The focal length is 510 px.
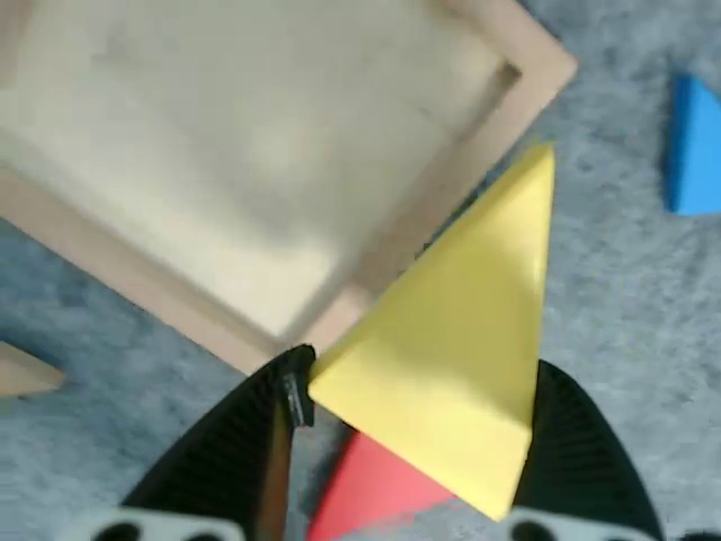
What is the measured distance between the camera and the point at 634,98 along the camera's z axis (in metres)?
0.131

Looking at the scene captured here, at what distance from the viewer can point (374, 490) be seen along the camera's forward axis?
16.4 cm

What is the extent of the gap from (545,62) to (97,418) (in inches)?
6.64

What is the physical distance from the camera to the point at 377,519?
6.65 inches

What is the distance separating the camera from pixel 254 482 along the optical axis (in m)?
0.083

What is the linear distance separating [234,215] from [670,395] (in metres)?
0.144

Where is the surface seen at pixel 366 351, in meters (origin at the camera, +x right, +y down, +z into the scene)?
(-0.002, 0.016, 0.103)

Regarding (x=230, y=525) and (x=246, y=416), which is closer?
(x=230, y=525)

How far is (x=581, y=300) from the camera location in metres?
0.150

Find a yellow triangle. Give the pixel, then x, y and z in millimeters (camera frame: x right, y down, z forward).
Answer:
(451, 339), at (15, 14, 101)

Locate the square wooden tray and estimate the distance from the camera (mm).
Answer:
(496,125), 125 mm

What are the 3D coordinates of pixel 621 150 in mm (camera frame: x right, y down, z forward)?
(66, -32, 135)

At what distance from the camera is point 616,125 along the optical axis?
0.437ft

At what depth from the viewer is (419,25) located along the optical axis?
124 mm

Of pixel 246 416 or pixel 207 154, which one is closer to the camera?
pixel 246 416

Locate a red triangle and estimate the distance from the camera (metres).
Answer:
[366,490], 0.164 metres

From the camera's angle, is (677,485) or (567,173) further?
(677,485)

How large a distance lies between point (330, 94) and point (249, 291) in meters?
0.060

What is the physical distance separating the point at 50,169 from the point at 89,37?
0.036 metres

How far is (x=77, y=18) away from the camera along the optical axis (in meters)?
0.123
